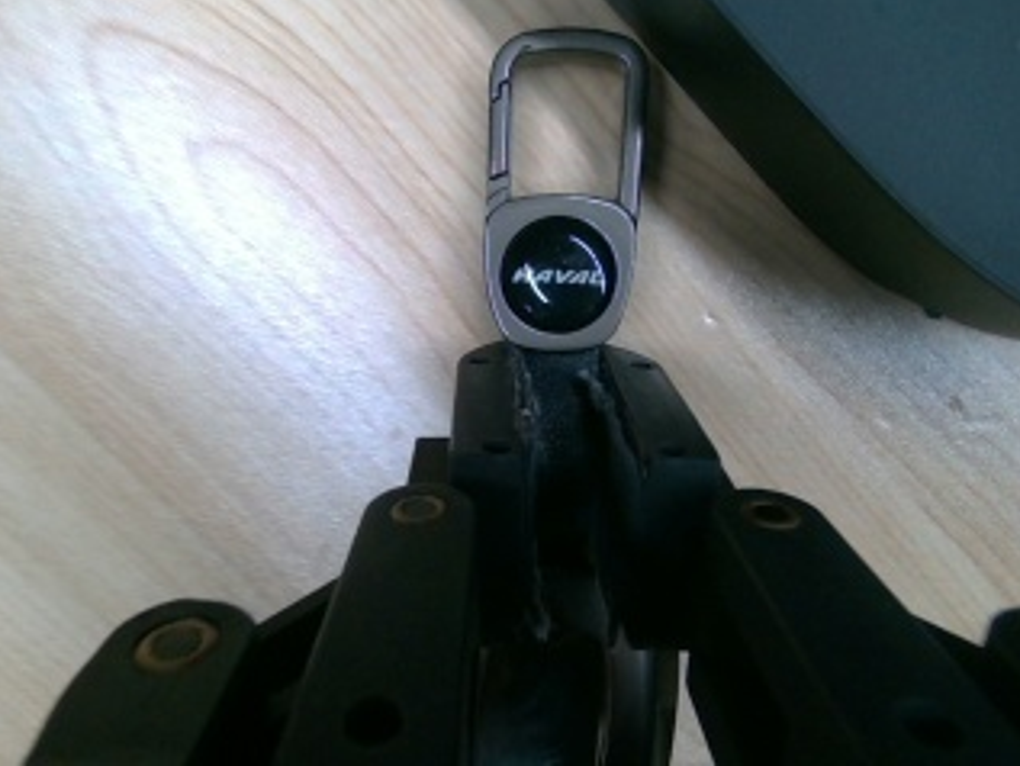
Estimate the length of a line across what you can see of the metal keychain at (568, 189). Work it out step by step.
Physical size ~ 2.1 cm
Edge pixels: (491, 187), (639, 191)
Size in pixels = sqrt((639 - 491)**2 + (191 - 187)**2) = 148 px
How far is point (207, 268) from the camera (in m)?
0.106
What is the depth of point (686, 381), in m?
0.108
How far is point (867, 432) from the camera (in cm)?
10.9
